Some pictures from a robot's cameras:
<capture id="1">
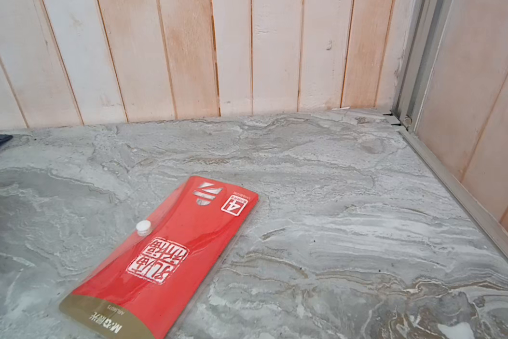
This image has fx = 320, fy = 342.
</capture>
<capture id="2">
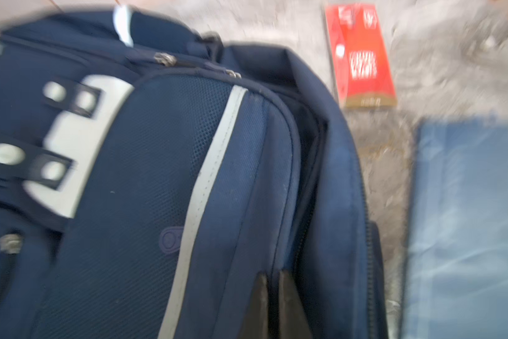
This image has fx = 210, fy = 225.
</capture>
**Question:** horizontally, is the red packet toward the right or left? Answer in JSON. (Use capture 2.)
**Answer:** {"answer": "right"}

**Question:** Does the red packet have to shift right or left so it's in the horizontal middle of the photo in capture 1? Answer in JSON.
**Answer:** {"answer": "right"}

